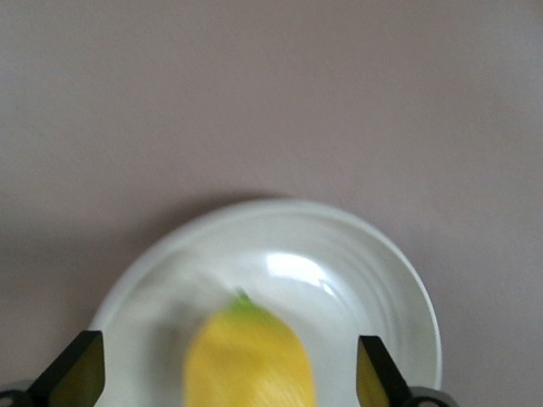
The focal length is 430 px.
For a straight-on approach to the lemon, shift the end effector 7 mm to the right and 27 mm down.
To be level with the lemon, the gripper must still advance 24 mm.
